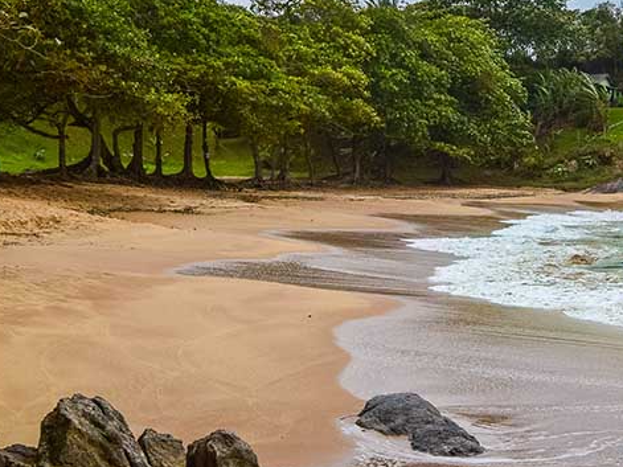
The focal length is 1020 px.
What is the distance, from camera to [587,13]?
74918mm

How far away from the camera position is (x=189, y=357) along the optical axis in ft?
30.9

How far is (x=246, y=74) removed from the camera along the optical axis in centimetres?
3451

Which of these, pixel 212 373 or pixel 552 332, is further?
pixel 552 332

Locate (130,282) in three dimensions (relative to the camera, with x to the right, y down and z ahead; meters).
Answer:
(-2.18, 0.60, 13.00)

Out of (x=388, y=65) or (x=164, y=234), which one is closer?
(x=164, y=234)

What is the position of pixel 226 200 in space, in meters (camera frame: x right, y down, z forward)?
(-2.50, -1.01, 31.79)

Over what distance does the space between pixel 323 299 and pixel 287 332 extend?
2.26 meters

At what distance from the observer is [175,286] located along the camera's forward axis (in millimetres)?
13042

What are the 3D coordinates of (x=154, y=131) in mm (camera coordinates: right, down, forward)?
(-5151, -3417, 35281)

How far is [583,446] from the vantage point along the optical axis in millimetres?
7097

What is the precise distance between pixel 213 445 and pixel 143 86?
23755mm

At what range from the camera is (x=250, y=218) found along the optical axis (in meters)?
26.6

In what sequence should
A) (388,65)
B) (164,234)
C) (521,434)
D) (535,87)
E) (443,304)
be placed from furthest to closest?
(535,87), (388,65), (164,234), (443,304), (521,434)

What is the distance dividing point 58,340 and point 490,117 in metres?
43.8

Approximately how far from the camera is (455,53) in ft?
165

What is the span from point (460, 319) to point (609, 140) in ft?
149

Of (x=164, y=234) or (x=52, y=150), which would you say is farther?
(x=52, y=150)

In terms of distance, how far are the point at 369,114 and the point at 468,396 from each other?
33.0 meters

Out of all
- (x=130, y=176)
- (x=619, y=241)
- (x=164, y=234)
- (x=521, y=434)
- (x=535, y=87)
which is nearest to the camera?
(x=521, y=434)

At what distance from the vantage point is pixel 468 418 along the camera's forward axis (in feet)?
26.1

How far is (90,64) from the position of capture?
20693 millimetres

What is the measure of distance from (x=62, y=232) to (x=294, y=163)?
4162 cm
